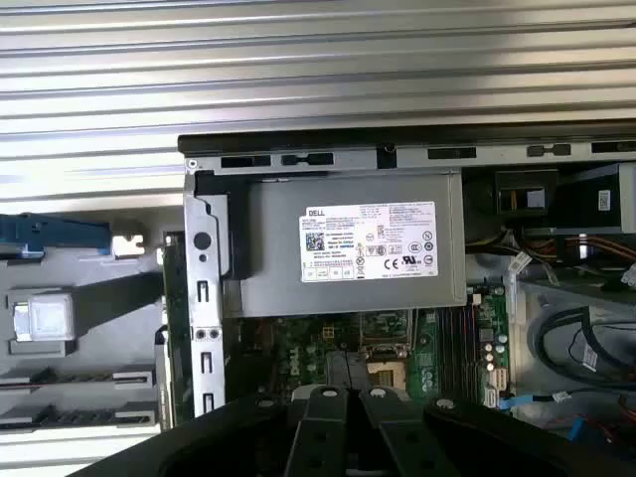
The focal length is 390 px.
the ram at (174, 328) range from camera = 303 millimetres
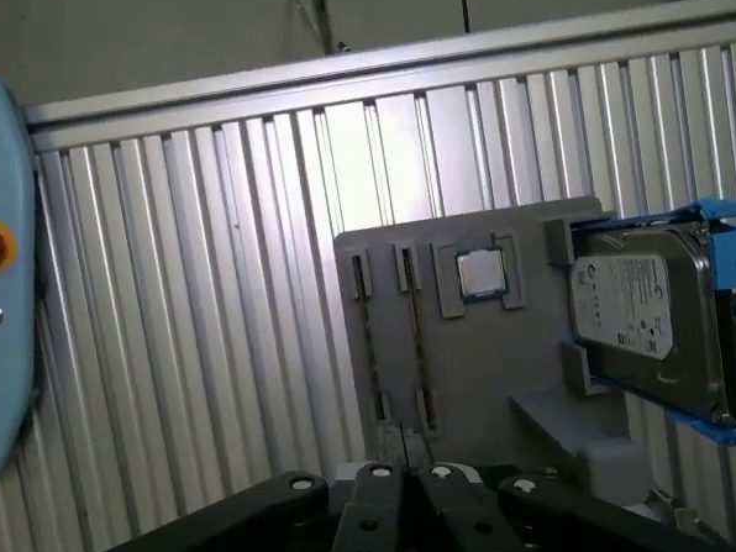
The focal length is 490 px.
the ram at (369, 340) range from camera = 369 millimetres
